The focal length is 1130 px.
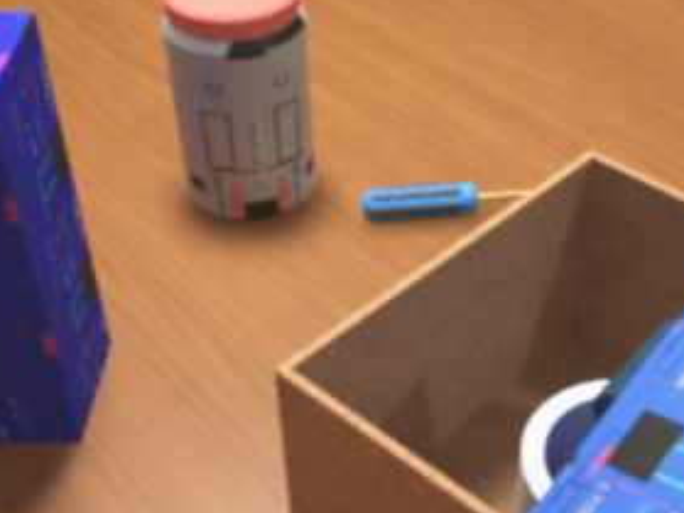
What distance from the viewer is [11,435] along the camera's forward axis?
55.8 centimetres

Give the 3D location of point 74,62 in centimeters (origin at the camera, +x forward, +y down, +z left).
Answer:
(85.1, -14.0, 19.2)

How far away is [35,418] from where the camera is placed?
1.804 ft

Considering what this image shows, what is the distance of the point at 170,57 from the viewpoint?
2.110 feet

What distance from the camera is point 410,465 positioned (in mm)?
385

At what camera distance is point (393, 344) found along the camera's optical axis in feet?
1.543

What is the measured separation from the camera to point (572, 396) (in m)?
0.501

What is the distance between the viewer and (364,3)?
91.5cm

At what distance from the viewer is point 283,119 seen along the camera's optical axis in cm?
65.4

